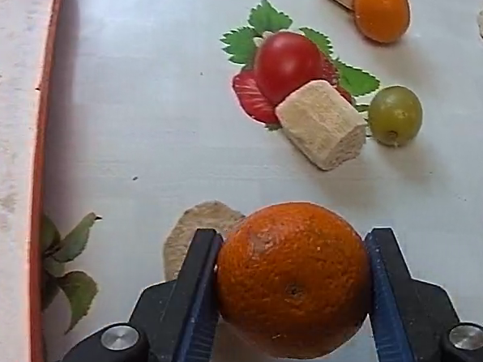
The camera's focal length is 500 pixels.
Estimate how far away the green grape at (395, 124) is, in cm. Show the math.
True size ≈ 2.7 cm
Endpoints: (391, 86), (398, 146)
Size in the image = √((398 - 391)² + (146 - 86)²) = 60 px
Distance = focal length × true size / size in the image = 500 × 2.7 / 60 = 22.5 cm
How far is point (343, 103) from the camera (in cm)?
20.8
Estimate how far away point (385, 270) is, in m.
0.10
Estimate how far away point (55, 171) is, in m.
0.18
